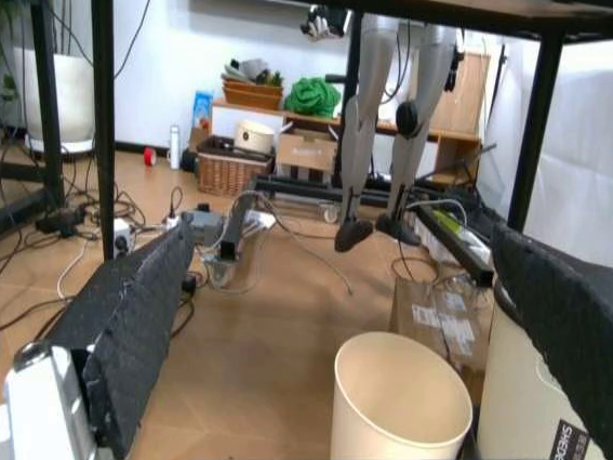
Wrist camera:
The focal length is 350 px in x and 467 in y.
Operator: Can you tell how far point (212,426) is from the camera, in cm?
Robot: 80.6 centimeters
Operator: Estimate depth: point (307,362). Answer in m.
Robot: 1.036 meters
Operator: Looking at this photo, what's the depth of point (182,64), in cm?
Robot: 249.2 centimeters
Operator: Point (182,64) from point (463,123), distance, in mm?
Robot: 1995 millimeters
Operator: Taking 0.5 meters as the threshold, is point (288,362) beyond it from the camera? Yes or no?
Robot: Yes
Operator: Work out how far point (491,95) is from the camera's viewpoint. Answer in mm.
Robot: 2264 millimeters
